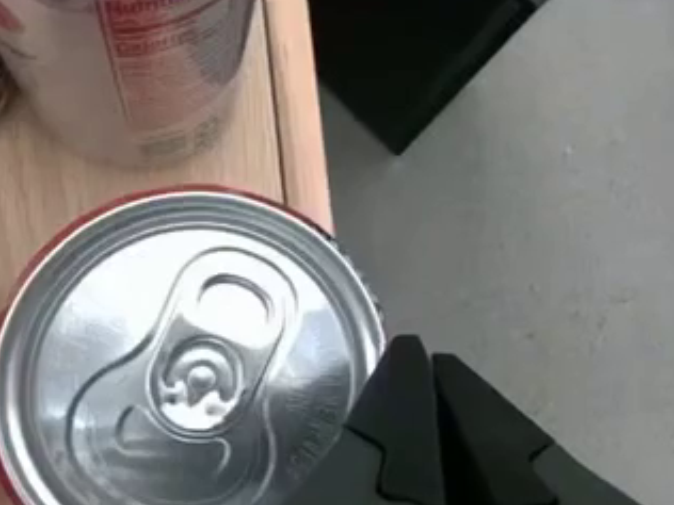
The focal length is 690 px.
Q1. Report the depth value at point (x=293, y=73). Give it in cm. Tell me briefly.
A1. The range from the camera to point (x=293, y=73) is 24.8 cm.

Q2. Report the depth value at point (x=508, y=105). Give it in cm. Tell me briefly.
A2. The range from the camera to point (x=508, y=105) is 141.4 cm.

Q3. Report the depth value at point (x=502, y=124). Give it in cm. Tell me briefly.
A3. The range from the camera to point (x=502, y=124) is 140.1 cm.

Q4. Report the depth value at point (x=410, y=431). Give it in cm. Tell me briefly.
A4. The range from the camera to point (x=410, y=431) is 7.5 cm.

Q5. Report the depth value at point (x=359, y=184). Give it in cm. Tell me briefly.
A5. The range from the camera to point (x=359, y=184) is 131.3 cm.

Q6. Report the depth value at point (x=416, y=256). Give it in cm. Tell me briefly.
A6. The range from the camera to point (x=416, y=256) is 130.5 cm.

